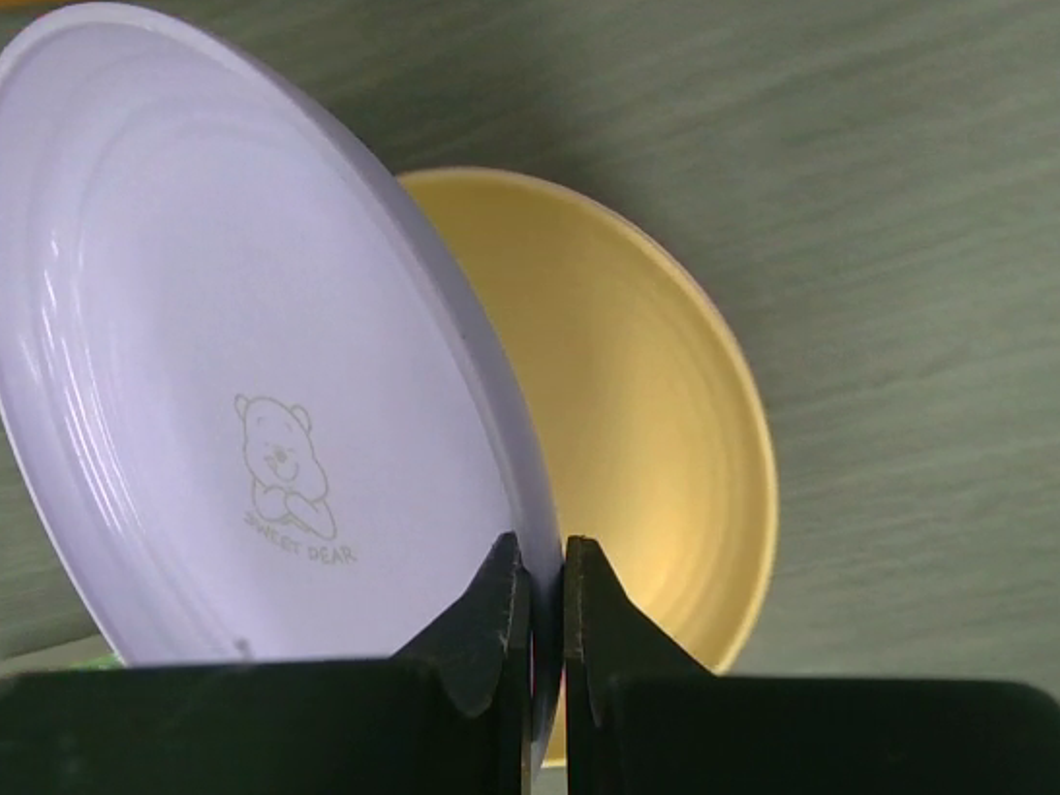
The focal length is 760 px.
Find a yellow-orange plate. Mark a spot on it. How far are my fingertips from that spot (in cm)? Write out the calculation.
Where the fingertips would meet: at (552, 554), depth ≈ 14.9 cm
Yellow-orange plate: at (634, 381), depth ≈ 25.3 cm
Ahead = object depth - fingertip depth = 25.3 - 14.9 = 10.4 cm
Right of the fingertips ≈ 2.5 cm
Down from the fingertips ≈ -4.5 cm
Distance = sqrt(ahead^2 + right^2 + down^2) = sqrt(10.4^2 + 2.5^2 + (-4.5)^2) = 11.6 cm
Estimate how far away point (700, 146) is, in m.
0.24
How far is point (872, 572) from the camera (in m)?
0.27
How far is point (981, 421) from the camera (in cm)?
24.6
